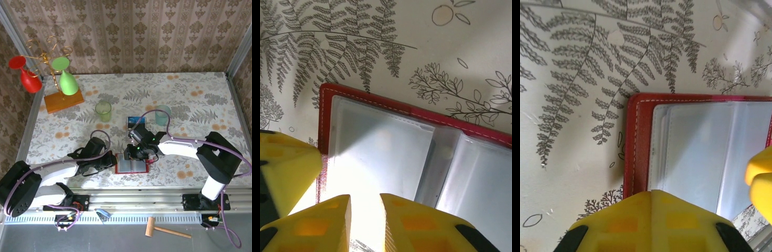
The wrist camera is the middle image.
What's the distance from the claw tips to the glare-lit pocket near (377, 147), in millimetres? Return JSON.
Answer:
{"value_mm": 36}
